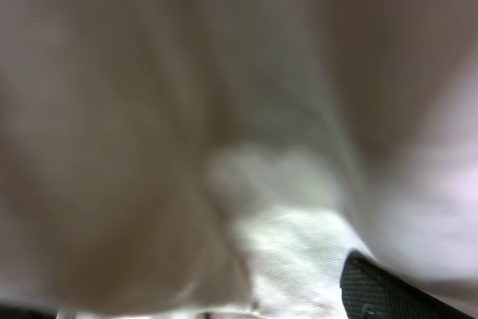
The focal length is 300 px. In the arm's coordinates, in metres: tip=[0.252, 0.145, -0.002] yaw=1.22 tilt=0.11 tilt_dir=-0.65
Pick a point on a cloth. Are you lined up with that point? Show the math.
Cloth: at (170, 147)
Where the gripper would land: (202, 251)
Offset right in the picture ≈ -0.009 m
Offset up in the picture ≈ 0.039 m
Picture right, in the arm's axes = (cos(yaw), sin(yaw)) = (cos(1.22), sin(1.22)) = (0.344, 0.939)
Picture up, in the arm's axes = (-sin(yaw), cos(yaw)) = (-0.939, 0.344)
Move = offset right · picture right + offset up · picture up = -0.009 · (0.344, 0.939) + 0.039 · (-0.939, 0.344) = (-0.040, 0.005) m
New position = tip + move = (0.252, 0.145) + (-0.040, 0.005) = (0.212, 0.150) m
Length of the move = √((-0.040)² + 0.005²) = 0.040 m
Lined up (within 0.02 m)? 0.040 ≥ 0.02, so no
